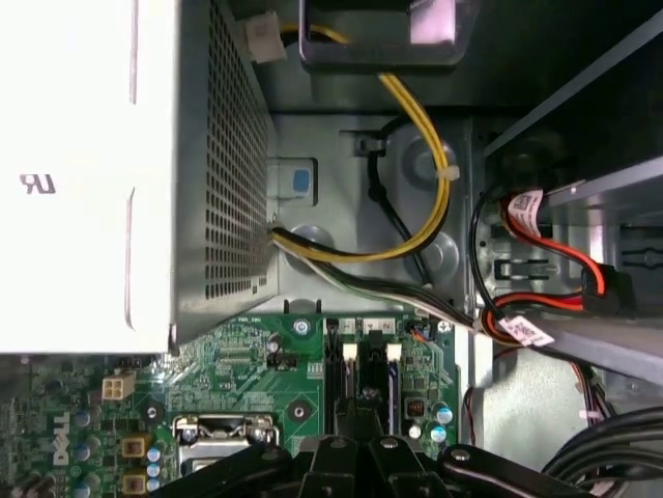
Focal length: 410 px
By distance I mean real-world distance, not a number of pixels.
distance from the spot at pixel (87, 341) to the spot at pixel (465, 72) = 0.17 m.
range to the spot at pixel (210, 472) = 0.09 m.
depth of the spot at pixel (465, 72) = 0.17 m.
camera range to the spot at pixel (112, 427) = 0.21 m.
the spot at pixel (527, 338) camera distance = 0.14 m.
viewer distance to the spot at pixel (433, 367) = 0.21 m.
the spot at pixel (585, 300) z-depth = 0.14 m.
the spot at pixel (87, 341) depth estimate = 0.07 m.
